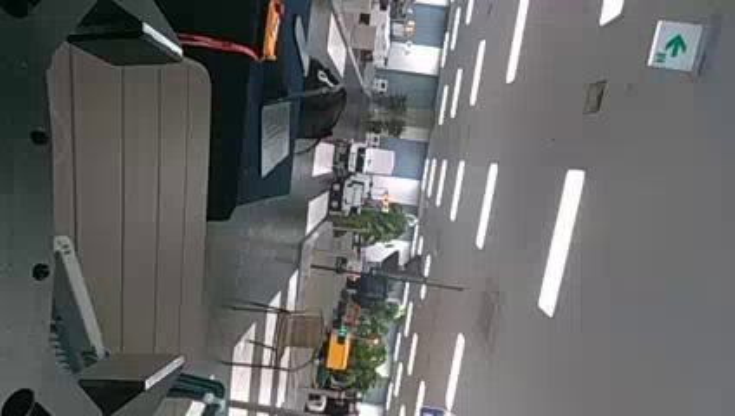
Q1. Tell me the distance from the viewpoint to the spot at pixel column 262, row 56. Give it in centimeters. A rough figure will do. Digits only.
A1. 103

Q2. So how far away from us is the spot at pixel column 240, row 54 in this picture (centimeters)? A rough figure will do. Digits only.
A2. 99

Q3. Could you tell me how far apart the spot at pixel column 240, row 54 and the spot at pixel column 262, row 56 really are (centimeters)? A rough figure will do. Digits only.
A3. 6

